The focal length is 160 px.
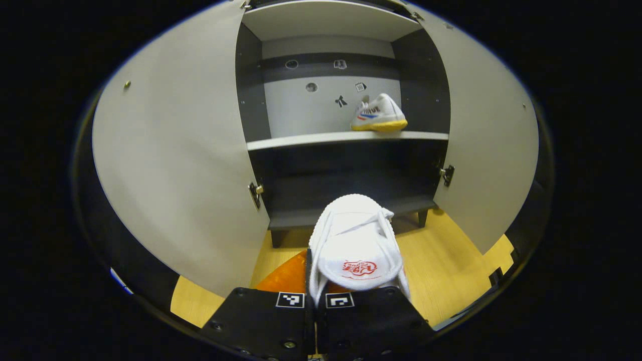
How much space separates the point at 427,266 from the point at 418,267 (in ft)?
0.091

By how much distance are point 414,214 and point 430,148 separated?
26.4cm

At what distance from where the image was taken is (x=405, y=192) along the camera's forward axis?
408 millimetres

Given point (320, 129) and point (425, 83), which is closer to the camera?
point (425, 83)

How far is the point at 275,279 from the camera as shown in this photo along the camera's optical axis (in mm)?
88

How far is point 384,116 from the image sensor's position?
229mm

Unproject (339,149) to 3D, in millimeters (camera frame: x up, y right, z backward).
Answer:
(128, 71, -545)

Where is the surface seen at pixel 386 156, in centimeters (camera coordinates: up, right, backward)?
(10.8, 25.3, -56.2)

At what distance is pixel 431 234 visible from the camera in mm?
380

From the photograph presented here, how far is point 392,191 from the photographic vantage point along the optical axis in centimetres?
42.4

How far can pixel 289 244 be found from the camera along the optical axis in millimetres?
441

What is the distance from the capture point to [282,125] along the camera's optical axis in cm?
49.3

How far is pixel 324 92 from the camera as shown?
0.438m

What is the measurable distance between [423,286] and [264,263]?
428mm

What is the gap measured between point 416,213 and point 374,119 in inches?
16.43

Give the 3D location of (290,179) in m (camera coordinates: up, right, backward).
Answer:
(0.008, -0.101, -0.543)

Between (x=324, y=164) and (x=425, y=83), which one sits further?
(x=324, y=164)

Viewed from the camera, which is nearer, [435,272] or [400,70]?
[435,272]

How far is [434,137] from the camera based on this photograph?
27.4 centimetres

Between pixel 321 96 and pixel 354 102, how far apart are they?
0.378 ft

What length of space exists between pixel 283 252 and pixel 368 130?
0.419m
